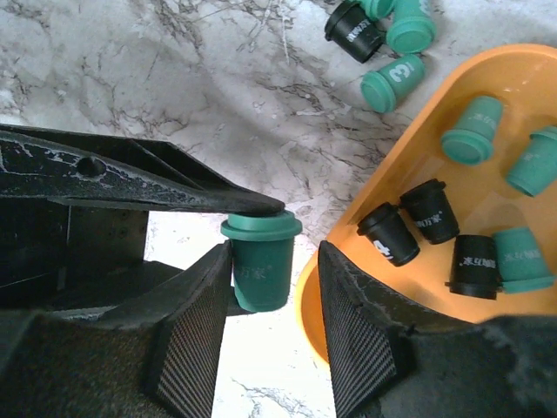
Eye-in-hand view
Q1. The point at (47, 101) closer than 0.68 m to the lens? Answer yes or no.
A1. Yes

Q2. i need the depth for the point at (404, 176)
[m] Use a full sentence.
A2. As far as I can tell, the point at (404, 176) is 0.273 m from the camera.

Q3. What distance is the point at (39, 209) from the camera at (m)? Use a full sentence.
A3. The camera sees the point at (39, 209) at a depth of 0.136 m.

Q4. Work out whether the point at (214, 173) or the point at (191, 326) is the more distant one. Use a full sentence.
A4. Seen from the camera, of the point at (214, 173) and the point at (191, 326) the further one is the point at (214, 173).

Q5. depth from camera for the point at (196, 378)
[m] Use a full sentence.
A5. Looking through the camera, the point at (196, 378) is about 0.081 m away.

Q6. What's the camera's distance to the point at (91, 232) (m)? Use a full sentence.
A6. The point at (91, 232) is at a depth of 0.160 m.

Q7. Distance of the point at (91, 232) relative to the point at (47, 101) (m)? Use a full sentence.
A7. The actual distance between the point at (47, 101) and the point at (91, 232) is close to 0.293 m.

